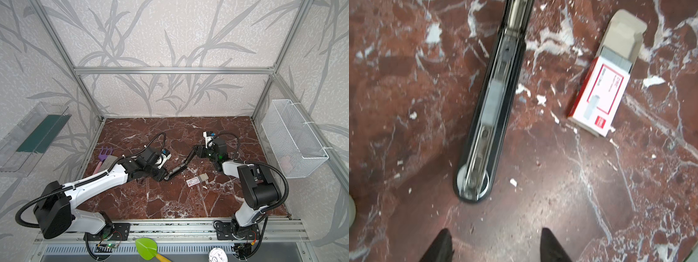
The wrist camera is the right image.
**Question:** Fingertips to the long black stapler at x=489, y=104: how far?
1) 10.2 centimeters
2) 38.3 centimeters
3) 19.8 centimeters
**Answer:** 1)

